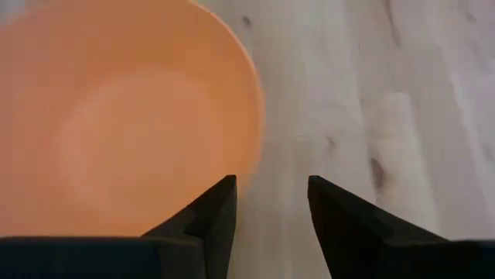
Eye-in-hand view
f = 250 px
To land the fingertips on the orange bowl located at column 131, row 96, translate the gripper 104 mm to the left, 20 mm up and 101 mm forward.
